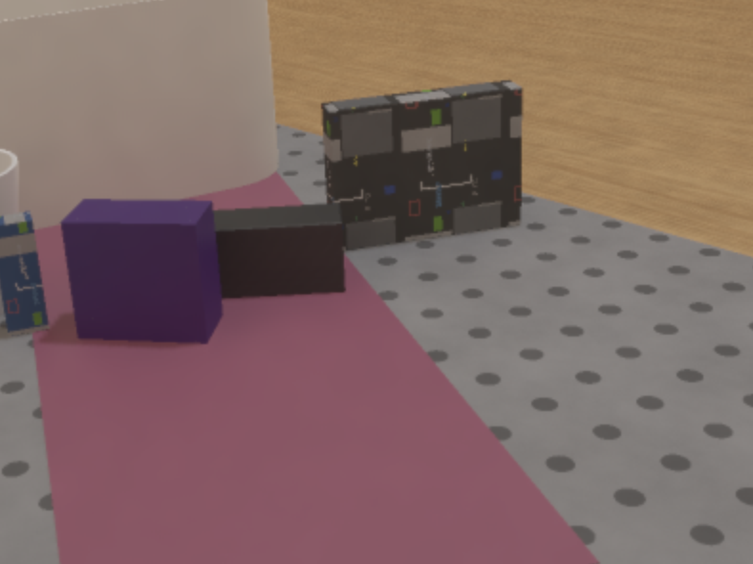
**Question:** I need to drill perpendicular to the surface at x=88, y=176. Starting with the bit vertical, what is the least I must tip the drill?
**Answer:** ~90°

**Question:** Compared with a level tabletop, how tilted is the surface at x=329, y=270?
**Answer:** ~90°

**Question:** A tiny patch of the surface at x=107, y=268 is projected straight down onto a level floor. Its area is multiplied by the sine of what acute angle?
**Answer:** ~0°

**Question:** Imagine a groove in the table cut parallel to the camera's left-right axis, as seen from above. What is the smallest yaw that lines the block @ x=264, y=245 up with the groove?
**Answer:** ~4°

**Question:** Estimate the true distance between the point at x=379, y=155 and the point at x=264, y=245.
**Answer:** ~0.11 meters

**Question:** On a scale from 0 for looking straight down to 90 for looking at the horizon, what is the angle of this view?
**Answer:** ~65°

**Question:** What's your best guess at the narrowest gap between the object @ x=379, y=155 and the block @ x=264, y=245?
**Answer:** ~0.03 meters

